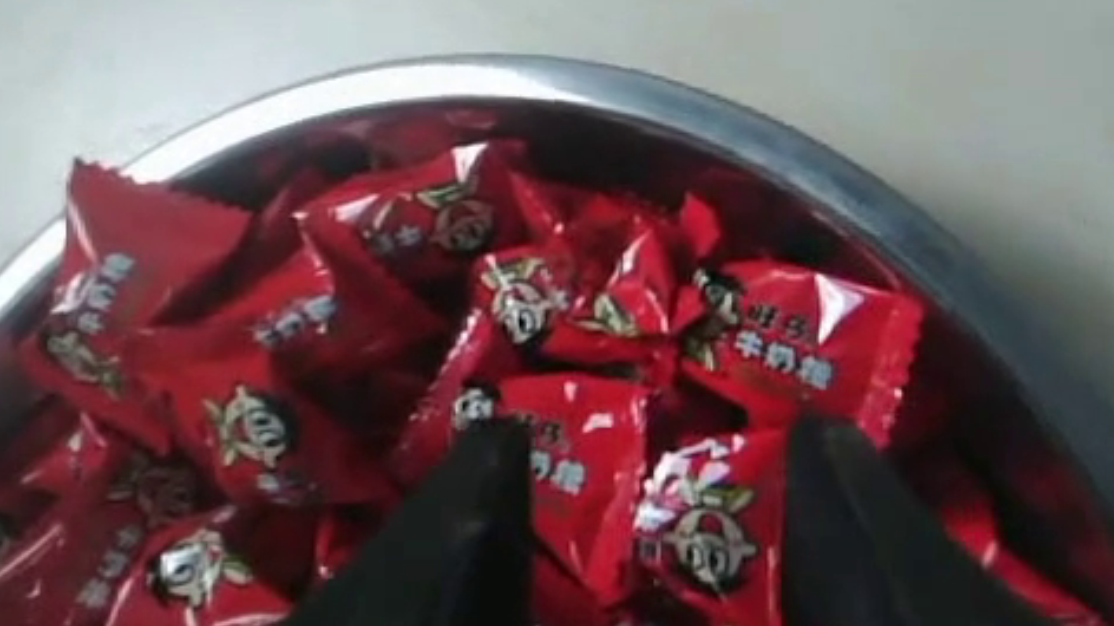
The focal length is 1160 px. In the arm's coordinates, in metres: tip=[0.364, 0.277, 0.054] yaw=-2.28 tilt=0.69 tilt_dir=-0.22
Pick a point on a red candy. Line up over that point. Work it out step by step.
Red candy: pixel (145, 244)
Going straight down, the gripper lands at: (762, 493)
Error right in the image: about -0.099 m
Error up in the image: about 0.037 m
Image right, in the arm's axes = (cos(yaw), sin(yaw)) = (cos(-2.28), sin(-2.28)) = (-0.651, -0.759)
Image up, in the arm's axes = (-sin(yaw), cos(yaw)) = (0.759, -0.651)
Move = error right * image right + error up * image up = -0.099 * (-0.651, -0.759) + 0.037 * (0.759, -0.651) = (0.093, 0.051) m
New position = tip + move = (0.364, 0.277) + (0.093, 0.051) = (0.457, 0.328) m
Distance to move = sqrt(0.093^2 + 0.051^2) = 0.106 m
Already lined up (within 0.02 m)? 0.106 >= 0.02, so no
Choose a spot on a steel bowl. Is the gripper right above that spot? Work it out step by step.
Steel bowl: pixel (638, 133)
Going straight down, the gripper lands at: (762, 493)
Error right in the image: about -0.017 m
Error up in the image: about 0.051 m
Image right, in the arm's axes = (cos(yaw), sin(yaw)) = (cos(-2.28), sin(-2.28)) = (-0.651, -0.759)
Image up, in the arm's axes = (-sin(yaw), cos(yaw)) = (0.759, -0.651)
Move = error right * image right + error up * image up = -0.017 * (-0.651, -0.759) + 0.051 * (0.759, -0.651) = (0.050, -0.020) m
New position = tip + move = (0.364, 0.277) + (0.050, -0.020) = (0.414, 0.257) m
Distance to move = sqrt(0.050^2 + (-0.020)^2) = 0.054 m
Lined up (within 0.02 m)? 0.054 >= 0.02, so no
